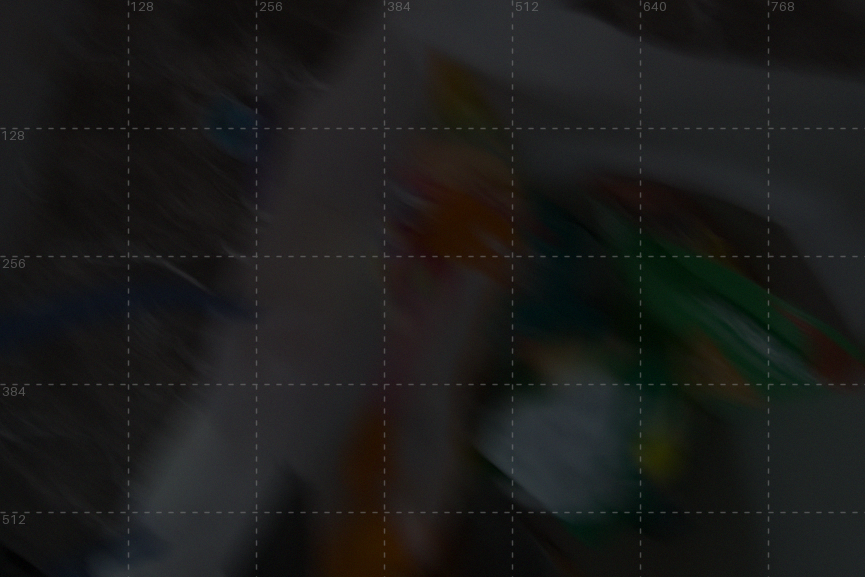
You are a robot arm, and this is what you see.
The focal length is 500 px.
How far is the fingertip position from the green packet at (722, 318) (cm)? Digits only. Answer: 17.5
